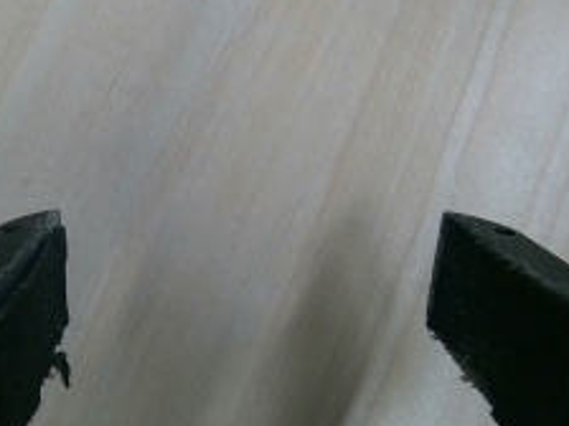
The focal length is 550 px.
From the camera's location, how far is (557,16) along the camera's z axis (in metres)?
0.15

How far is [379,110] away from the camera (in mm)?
138

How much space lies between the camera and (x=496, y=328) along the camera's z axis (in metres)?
0.09

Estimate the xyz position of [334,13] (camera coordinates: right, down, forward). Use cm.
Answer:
(1.2, -5.0, 14.1)

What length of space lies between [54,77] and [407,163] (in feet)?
0.29

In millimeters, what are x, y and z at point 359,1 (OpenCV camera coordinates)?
(18, -53, 142)

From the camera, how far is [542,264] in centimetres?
8.3

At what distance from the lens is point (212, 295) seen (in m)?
0.13

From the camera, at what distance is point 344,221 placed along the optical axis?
133 mm

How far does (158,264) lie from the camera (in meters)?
0.13

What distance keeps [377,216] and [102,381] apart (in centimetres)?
7.5

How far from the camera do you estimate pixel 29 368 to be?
7.6 cm

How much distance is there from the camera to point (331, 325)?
130mm

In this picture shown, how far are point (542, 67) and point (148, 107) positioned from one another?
0.316 ft

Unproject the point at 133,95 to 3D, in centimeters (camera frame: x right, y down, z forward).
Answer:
(-3.7, -2.9, 13.2)

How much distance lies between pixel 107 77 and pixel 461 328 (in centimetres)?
9.6

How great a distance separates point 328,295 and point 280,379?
0.87 inches

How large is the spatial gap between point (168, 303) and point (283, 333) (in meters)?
0.03
